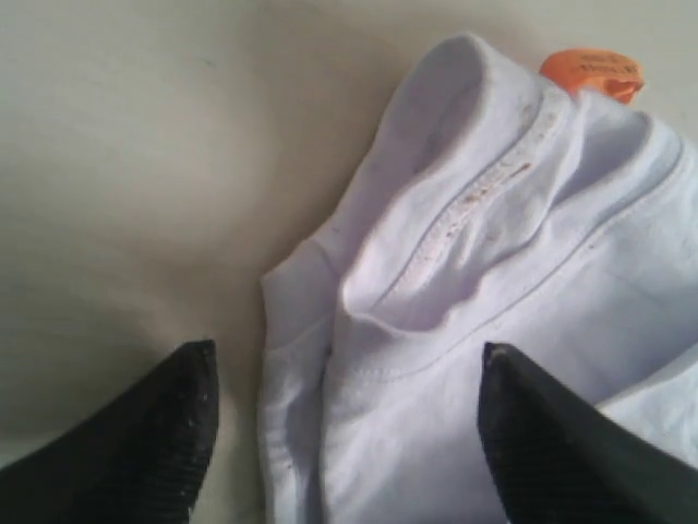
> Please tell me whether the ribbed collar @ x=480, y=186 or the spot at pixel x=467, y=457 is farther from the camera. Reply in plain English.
Of the two, the ribbed collar @ x=480, y=186 and the spot at pixel x=467, y=457, the farther is the spot at pixel x=467, y=457.
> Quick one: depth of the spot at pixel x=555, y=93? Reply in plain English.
The camera is separated from the spot at pixel x=555, y=93 by 132 mm.
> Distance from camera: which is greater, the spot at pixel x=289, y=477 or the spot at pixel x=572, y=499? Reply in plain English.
In terms of distance to the camera, between the spot at pixel x=289, y=477 and the spot at pixel x=572, y=499 the larger belongs to the spot at pixel x=289, y=477.
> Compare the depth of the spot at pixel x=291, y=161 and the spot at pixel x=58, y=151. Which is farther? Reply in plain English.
From the camera's viewpoint, the farther of the spot at pixel x=291, y=161 and the spot at pixel x=58, y=151 is the spot at pixel x=291, y=161.
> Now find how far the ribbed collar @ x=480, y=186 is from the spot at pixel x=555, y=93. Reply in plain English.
The direct distance between the spot at pixel x=555, y=93 and the ribbed collar @ x=480, y=186 works out to 29 mm.
